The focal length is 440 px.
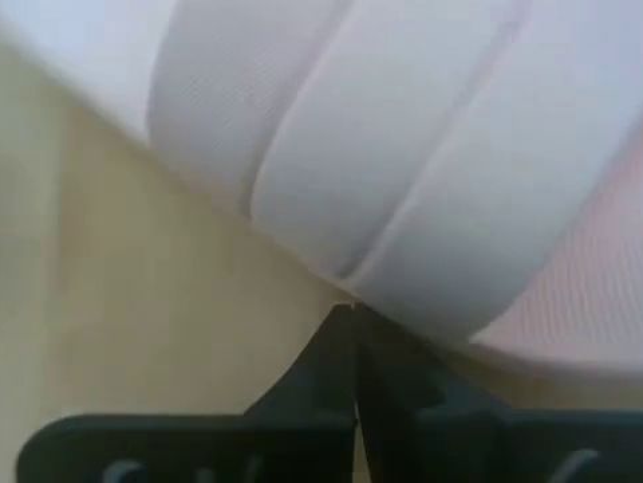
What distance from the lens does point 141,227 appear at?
12.2cm

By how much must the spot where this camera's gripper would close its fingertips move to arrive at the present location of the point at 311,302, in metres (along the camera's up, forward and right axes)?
(0.004, -0.003, -0.012)

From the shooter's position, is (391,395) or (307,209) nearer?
(391,395)

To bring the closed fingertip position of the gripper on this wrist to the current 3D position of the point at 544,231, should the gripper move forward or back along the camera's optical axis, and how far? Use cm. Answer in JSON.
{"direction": "back", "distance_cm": 1.9}

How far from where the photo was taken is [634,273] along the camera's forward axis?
0.291 feet

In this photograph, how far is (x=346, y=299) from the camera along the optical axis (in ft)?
0.347

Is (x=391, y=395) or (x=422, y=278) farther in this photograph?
(x=422, y=278)

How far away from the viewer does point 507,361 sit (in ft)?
0.307

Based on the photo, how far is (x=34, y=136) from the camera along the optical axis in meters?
0.139

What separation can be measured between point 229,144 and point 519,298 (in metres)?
0.076

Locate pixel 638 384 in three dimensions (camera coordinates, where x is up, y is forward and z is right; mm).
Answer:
(-29, 87, 63)

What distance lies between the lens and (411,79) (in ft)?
0.306

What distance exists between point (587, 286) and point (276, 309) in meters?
0.069

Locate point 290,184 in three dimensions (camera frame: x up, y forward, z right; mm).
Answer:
(14, 103, -8)

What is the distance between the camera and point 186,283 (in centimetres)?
11.5

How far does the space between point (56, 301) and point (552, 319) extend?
0.128 m

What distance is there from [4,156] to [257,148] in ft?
0.312

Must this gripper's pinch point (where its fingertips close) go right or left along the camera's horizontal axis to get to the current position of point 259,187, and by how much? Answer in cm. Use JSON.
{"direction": "left", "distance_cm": 2.4}

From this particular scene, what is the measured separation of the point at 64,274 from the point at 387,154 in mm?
97

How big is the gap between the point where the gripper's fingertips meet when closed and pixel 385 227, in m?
0.026

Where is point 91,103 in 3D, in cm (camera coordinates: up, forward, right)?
(4.3, 13.4, -7.2)

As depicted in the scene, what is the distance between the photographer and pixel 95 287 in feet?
0.394

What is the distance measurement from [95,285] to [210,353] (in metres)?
0.041

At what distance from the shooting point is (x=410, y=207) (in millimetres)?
95
